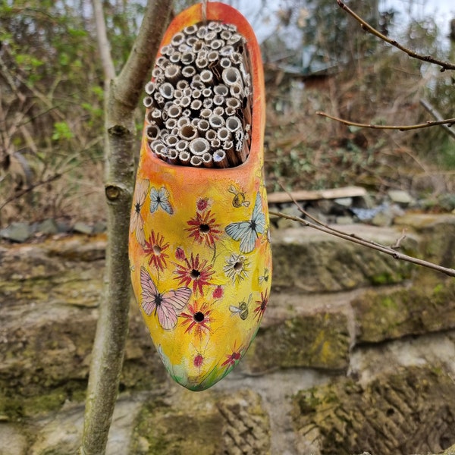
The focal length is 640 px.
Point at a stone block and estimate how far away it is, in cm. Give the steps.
Pixel: (336, 259)
Endpoints: (274, 261), (415, 250)
Size in the image = √((415 - 274)² + (261 - 250)²) = 141 px
Physical size ≈ 34.7 cm
Depth = focal length · physical size / size in the image = 640 · 34.7 / 141 = 157.5 cm
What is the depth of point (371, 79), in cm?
222.9
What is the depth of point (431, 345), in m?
1.615
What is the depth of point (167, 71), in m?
1.082
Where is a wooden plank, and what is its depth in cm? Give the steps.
Pixel: (316, 194)
Endpoints: (267, 198), (365, 191)
Size in the image = √((365 - 267)² + (198 - 191)²) = 98 px
Physical size ≈ 27.3 cm
Depth = focal length · physical size / size in the image = 640 · 27.3 / 98 = 178.3 cm
